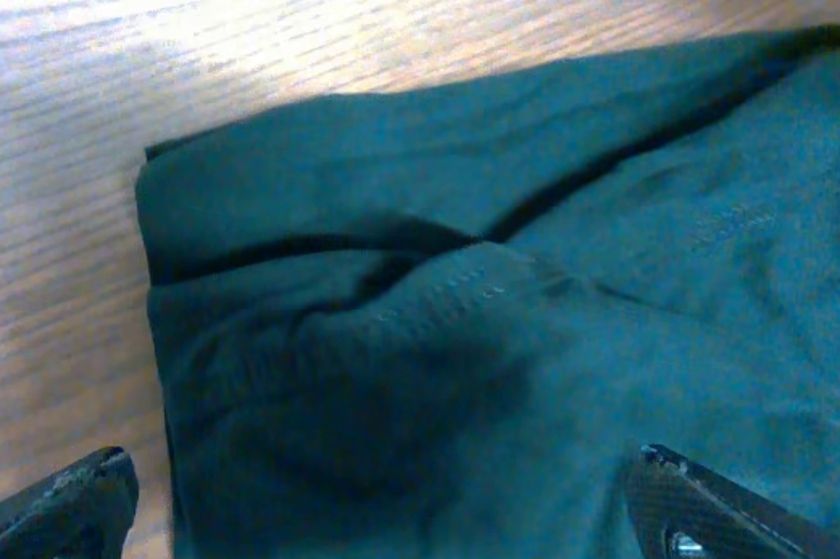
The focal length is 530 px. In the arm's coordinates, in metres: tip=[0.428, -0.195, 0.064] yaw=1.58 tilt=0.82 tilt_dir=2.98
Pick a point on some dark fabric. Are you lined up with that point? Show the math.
Dark fabric: at (507, 274)
Spot straight below the gripper: (346, 478)
Gap right in the image ≈ 0.042 m
Gap up in the image ≈ 0.055 m
Image right, in the arm's axes = (cos(yaw), sin(yaw)) = (cos(1.58), sin(1.58)) = (-0.009, 1.000)
Image up, in the arm's axes = (-sin(yaw), cos(yaw)) = (-1.000, -0.009)
Move = gap right × image right + gap up × image up = 0.042 × (-0.009, 1.000) + 0.055 × (-1.000, -0.009) = (-0.055, 0.042) m
New position = tip + move = (0.428, -0.195) + (-0.055, 0.042) = (0.373, -0.153) m
Distance to move = √((-0.055)² + 0.042²) = 0.069 m
Lined up (within 0.02 m)? 0.069 ≥ 0.02, so no
